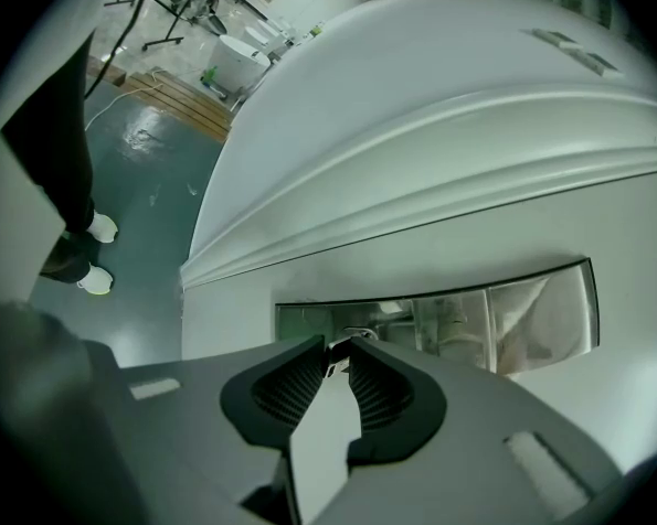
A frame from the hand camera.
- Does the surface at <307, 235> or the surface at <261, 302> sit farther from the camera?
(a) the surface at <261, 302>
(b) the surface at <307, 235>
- (a)
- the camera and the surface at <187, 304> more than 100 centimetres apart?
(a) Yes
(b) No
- (b)
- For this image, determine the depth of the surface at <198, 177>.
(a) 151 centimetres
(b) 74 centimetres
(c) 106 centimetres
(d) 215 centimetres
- (b)
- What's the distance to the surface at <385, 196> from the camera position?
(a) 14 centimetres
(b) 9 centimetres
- (a)
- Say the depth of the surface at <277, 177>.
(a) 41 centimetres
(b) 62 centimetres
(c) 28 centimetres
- (c)
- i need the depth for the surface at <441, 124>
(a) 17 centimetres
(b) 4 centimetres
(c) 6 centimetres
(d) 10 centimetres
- (d)
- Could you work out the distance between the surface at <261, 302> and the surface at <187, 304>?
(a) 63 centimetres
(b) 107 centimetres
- (a)
